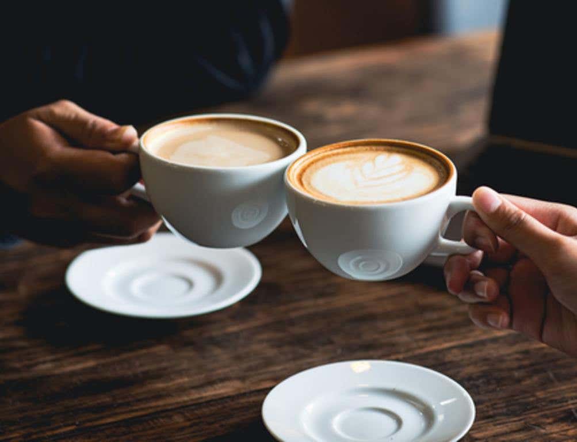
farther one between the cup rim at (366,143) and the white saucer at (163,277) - the white saucer
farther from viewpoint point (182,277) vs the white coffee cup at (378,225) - point (182,277)
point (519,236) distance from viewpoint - 67.4 centimetres
